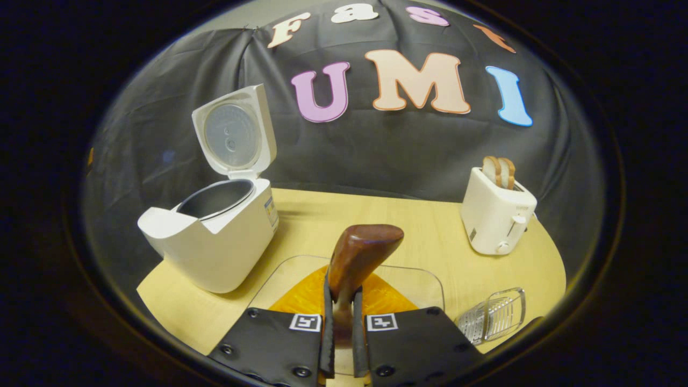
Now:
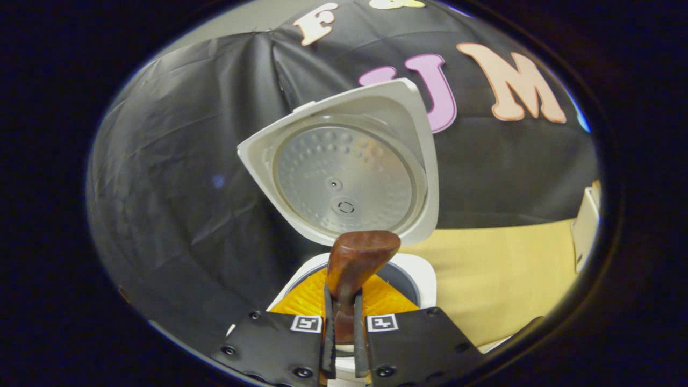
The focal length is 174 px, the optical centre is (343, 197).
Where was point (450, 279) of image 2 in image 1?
[305, 221]
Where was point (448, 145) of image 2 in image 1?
[339, 131]
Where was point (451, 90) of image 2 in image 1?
[347, 89]
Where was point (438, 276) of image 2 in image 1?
[296, 218]
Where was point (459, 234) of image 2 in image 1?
[330, 197]
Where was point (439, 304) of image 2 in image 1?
[288, 235]
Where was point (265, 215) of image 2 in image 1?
[197, 173]
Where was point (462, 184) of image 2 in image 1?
[344, 161]
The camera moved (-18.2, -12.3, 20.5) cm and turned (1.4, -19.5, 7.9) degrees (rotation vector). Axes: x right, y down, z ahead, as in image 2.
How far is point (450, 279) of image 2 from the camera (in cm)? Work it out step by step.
In image 1: (305, 221)
Lens distortion: too large to triangulate
Estimated depth ~ 31.1 cm
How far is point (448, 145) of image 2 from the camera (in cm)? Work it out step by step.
In image 1: (339, 131)
Lens distortion: too large to triangulate
Estimated depth ~ 46.7 cm
